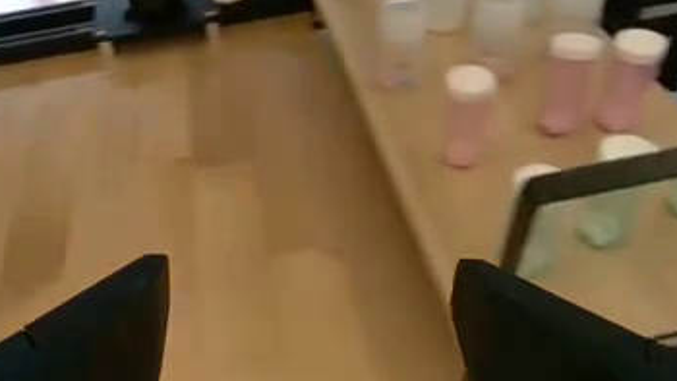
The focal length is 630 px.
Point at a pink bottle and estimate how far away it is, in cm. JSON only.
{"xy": [575, 49], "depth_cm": 36.1}
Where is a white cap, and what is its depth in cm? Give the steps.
Pixel: (641, 45)
Opposite edges: (618, 47), (668, 47)
Size in pixels = 668 - 618 = 50 px
True size ~ 2.7 cm
Depth = focal length * true size / size in pixels = 630 * 2.7 / 50 = 34.0 cm
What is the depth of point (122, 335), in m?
0.080
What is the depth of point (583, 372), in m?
0.069
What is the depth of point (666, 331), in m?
0.299
